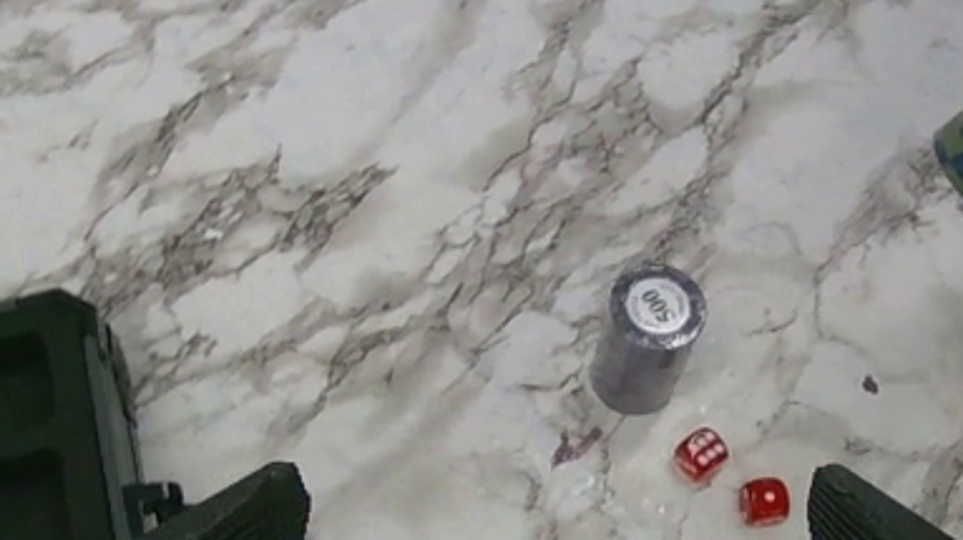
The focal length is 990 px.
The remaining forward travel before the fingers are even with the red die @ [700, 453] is 0.164m.
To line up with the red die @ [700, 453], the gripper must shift right.
